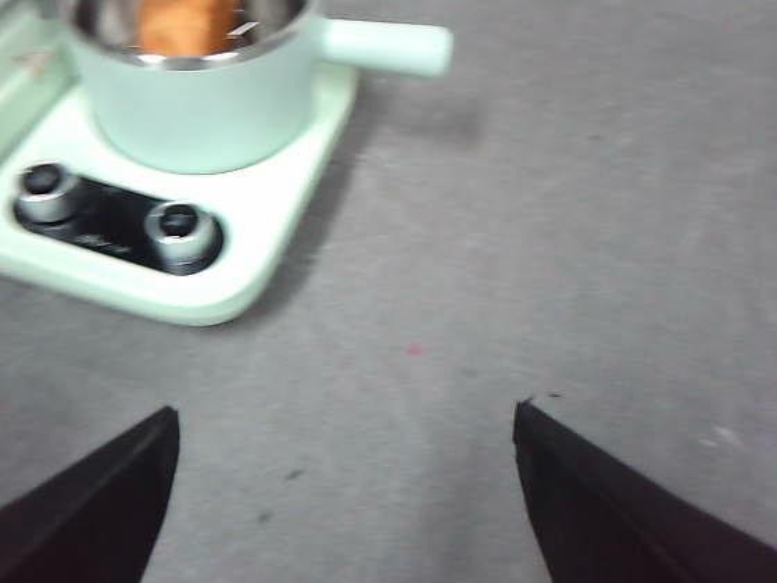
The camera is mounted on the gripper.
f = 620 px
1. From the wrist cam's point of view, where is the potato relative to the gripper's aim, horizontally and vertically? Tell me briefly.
I'd say 3.5 in to the left and 3.4 in up.
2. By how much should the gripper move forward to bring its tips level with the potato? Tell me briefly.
Looks like 11.7 in.
